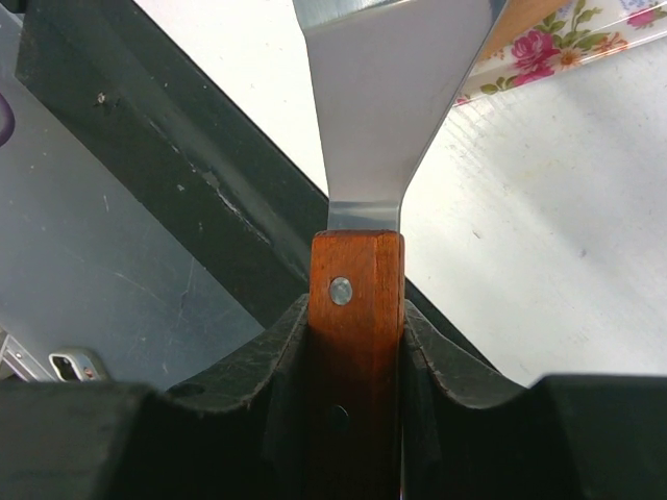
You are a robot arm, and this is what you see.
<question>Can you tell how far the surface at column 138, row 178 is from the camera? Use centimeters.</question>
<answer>37.3 centimeters</answer>
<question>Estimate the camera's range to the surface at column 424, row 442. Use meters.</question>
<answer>0.070 meters</answer>
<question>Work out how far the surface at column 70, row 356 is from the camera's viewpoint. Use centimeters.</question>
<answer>53.9 centimeters</answer>
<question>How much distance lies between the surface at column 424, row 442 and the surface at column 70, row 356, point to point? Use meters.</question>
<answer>0.574 meters</answer>
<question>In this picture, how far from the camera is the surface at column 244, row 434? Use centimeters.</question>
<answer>5.4 centimeters</answer>
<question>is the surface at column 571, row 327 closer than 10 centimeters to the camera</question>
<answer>no</answer>
